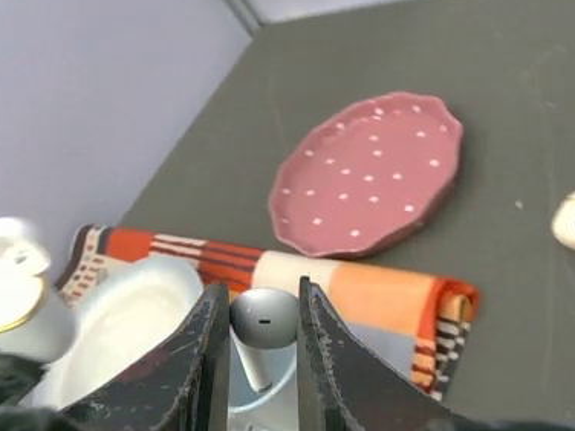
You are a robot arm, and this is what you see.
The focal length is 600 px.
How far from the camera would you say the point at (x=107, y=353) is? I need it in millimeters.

It's roughly 599mm from the lens.

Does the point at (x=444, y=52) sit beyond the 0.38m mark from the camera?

Yes.

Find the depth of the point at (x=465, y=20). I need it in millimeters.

Around 657mm.

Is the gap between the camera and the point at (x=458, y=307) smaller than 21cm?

No.

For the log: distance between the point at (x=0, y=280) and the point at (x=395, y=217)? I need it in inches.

They're about 14.3in apart.

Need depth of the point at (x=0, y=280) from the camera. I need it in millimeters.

Close to 203mm.

